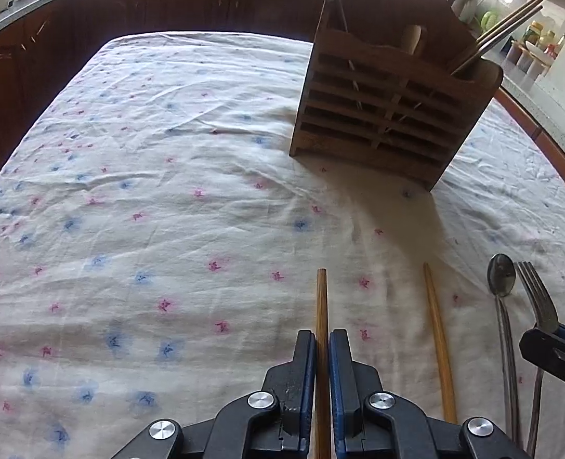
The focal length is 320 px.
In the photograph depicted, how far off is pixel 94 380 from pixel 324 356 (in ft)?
0.410

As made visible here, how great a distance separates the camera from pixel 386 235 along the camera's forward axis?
0.236 m

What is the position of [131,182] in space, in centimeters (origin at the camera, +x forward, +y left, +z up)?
(22.9, 11.8, 3.8)

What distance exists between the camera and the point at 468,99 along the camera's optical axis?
0.211 metres

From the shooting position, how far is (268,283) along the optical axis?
194 mm

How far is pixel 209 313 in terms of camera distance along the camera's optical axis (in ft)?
0.575

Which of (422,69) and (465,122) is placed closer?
(422,69)

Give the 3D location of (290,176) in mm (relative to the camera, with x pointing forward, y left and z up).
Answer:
(257, -6, 42)

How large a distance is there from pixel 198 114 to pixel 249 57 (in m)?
0.177

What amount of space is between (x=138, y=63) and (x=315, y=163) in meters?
0.304

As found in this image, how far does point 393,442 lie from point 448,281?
0.616 ft

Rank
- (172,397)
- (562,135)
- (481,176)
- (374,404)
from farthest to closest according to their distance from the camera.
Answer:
1. (562,135)
2. (481,176)
3. (172,397)
4. (374,404)

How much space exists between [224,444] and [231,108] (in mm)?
309

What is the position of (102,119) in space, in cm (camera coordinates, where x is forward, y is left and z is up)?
(27.7, 18.5, 11.4)

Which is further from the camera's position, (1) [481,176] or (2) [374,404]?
(1) [481,176]

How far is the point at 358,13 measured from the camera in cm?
22.2

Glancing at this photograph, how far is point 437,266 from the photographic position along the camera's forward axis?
8.90 inches

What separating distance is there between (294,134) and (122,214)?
0.501 feet

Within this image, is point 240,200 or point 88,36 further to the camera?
point 88,36

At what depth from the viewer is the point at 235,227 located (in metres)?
0.217

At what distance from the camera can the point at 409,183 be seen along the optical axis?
0.938ft

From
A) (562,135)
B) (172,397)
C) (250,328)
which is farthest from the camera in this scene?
(562,135)

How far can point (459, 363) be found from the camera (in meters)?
0.176
